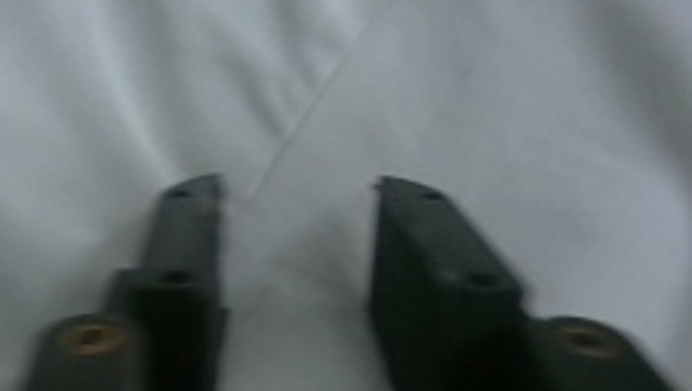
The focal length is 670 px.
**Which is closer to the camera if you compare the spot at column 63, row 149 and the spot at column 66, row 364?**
The spot at column 66, row 364.

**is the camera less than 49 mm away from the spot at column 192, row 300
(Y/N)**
N.

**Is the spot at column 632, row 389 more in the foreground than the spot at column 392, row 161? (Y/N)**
Y.

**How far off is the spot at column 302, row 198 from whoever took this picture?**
181 mm.

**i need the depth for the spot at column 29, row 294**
150 mm.

